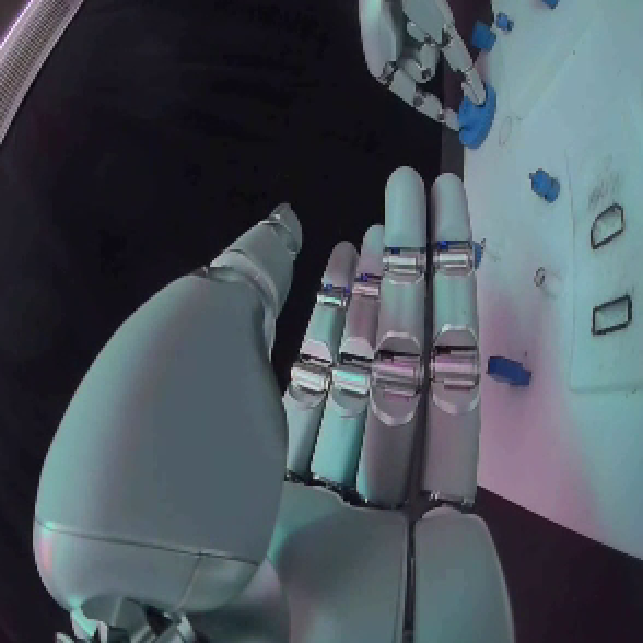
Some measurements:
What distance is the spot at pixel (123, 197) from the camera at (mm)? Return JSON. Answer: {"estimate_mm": 656}
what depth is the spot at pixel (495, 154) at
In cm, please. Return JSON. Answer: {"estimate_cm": 26.3}
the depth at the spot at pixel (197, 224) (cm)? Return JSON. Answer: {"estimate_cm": 65.4}
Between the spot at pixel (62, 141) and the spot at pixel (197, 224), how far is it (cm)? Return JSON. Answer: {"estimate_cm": 65.7}
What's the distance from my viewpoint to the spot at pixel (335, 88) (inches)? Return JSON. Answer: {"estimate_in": 27.7}
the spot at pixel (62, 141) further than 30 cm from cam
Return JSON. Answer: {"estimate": true}
